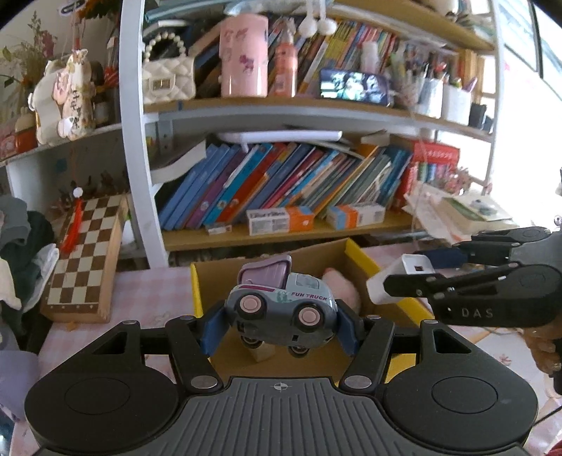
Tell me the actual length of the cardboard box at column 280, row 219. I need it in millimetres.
147 mm
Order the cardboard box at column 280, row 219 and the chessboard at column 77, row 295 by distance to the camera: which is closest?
The chessboard
